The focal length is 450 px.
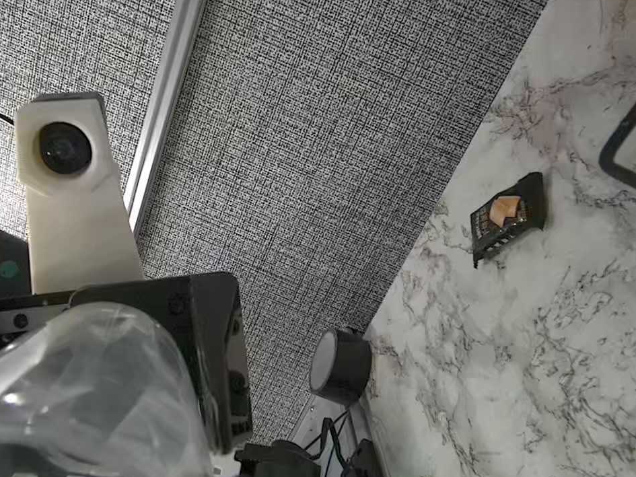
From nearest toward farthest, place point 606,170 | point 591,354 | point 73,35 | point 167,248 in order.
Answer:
point 591,354
point 606,170
point 73,35
point 167,248

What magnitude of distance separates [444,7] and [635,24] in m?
0.232

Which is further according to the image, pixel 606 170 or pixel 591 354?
pixel 606 170

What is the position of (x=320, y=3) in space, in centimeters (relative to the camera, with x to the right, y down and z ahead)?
(-0.4, -28.5, 61.2)

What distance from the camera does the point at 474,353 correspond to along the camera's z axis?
479 millimetres

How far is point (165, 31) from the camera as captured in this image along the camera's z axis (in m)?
0.599

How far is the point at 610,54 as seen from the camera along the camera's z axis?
1.518 ft

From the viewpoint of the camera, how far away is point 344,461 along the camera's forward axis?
61.4 centimetres

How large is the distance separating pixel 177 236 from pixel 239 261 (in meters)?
0.109

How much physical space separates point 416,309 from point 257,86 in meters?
0.353

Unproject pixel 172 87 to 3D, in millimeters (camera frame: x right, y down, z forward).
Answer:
(-207, -199, 610)

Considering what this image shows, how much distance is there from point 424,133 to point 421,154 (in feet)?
0.088

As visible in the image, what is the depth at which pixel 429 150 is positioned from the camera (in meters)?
0.689

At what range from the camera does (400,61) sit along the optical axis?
64.5 cm

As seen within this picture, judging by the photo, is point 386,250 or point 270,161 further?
point 386,250

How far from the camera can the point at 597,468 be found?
0.325 meters

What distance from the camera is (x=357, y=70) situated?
2.115 feet

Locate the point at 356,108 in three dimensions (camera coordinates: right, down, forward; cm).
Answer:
(4.4, -16.8, 66.1)

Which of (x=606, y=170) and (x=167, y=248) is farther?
(x=167, y=248)

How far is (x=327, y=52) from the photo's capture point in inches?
24.94

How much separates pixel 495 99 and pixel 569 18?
0.106 meters

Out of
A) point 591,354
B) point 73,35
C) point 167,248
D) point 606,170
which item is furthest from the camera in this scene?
point 167,248

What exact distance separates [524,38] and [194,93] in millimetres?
432
